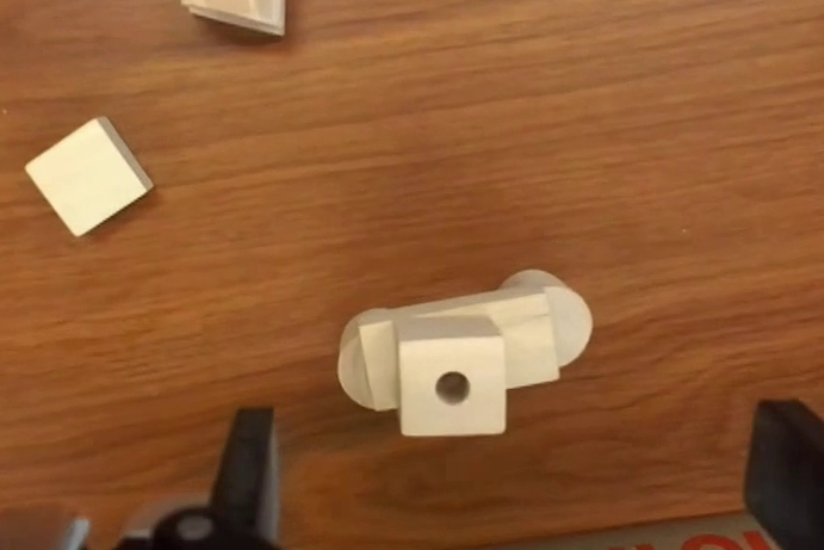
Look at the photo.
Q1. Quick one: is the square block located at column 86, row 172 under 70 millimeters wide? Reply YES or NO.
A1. YES

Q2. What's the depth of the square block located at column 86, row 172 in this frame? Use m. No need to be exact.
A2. 0.29 meters

